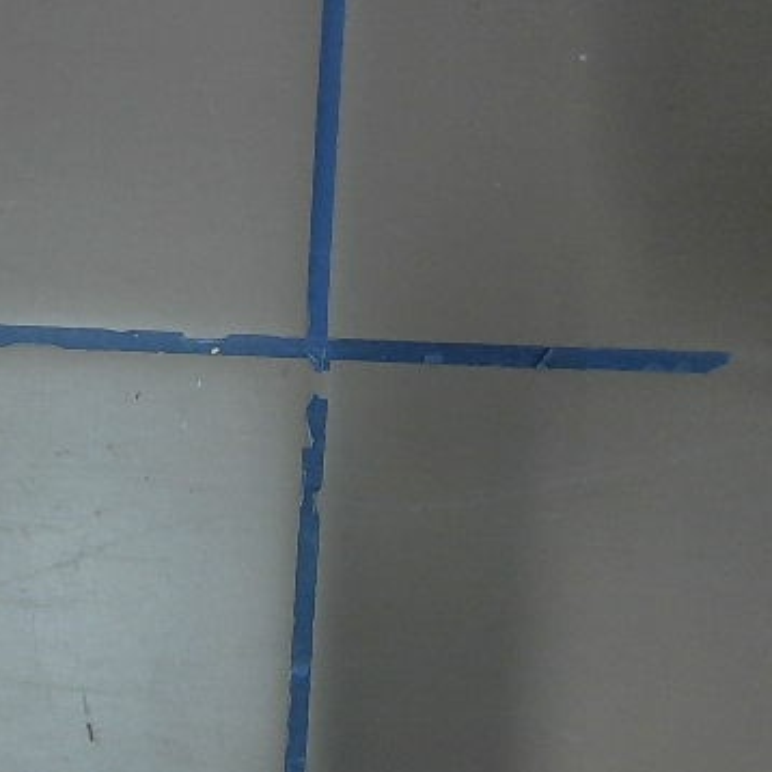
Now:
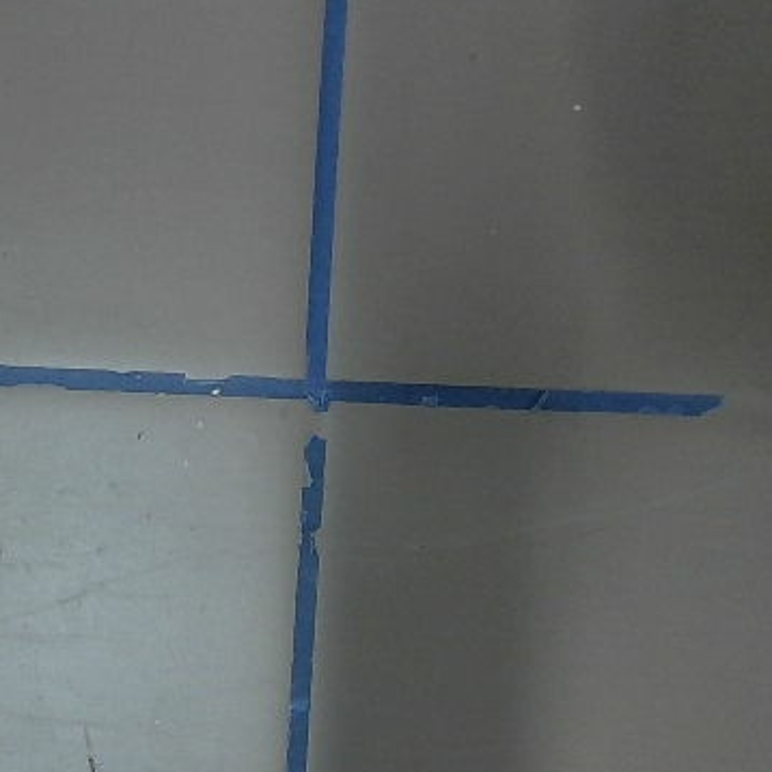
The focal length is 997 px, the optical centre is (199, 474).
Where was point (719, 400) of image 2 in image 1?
[726, 357]
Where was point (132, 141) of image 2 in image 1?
[129, 94]
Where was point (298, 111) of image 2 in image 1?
[298, 62]
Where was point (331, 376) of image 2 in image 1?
[332, 334]
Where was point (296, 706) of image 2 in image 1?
[297, 671]
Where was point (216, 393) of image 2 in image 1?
[215, 352]
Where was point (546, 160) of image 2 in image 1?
[551, 112]
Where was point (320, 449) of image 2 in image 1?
[321, 409]
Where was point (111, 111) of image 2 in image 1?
[107, 63]
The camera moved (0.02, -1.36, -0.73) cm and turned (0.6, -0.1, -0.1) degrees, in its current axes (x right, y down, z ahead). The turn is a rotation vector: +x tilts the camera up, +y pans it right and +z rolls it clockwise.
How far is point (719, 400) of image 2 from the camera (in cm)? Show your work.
In image 1: (726, 357)
Lens distortion: small
With the camera's turn undone = (726, 357) rotated by (-0.6, 0.1, 0.1) degrees = (728, 368)
Parallax in y = 368 - 400 = -32 px
Pixels from centre = 368 - 474 = -106 px
Depth = (focal length * move down - pixels from centre * move ahead) / parallax = (997 * (-1.36) - (-106) * (-0.73)) / (-32) = (-1355.92 - 77.38) / (-32) = -1433.3 / (-32) = 44.8 cm
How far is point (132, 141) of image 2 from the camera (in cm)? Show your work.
In image 1: (129, 94)
Lens distortion: small
With the camera's turn undone = (129, 94) rotated by (-0.6, 0.1, 0.1) degrees = (132, 106)
Parallax in y = 106 - 141 = -35 px
Pixels from centre = 106 - 474 = -368 px
Depth = (focal length * move down - pixels from centre * move ahead) / parallax = (997 * (-1.36) - (-368) * (-0.73)) / (-35) = (-1355.92 - 268.64) / (-35) = -1624.56 / (-35) = 46.4 cm
